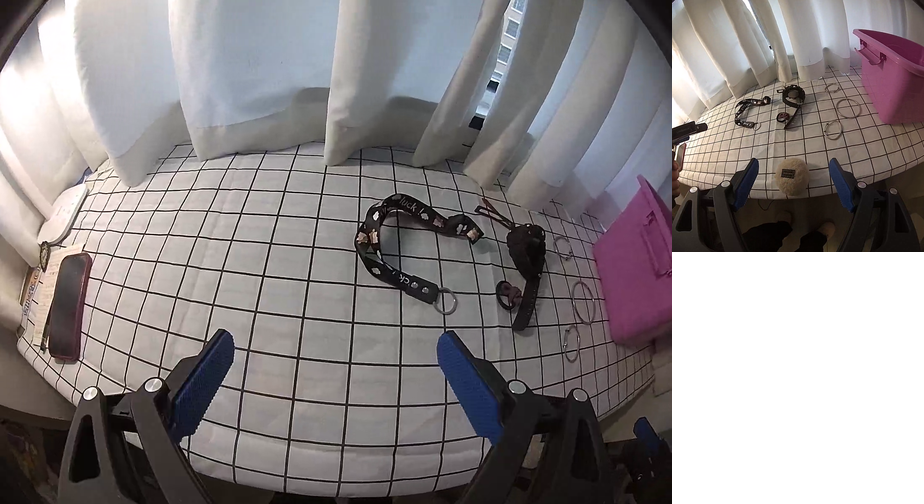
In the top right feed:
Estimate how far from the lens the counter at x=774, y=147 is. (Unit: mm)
288 mm.
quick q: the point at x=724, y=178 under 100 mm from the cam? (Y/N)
N.
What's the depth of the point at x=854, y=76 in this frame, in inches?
14.9 in.
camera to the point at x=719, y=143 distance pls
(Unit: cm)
34.8 cm.
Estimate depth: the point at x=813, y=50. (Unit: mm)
321 mm.
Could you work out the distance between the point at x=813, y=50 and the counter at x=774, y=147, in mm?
310 mm.
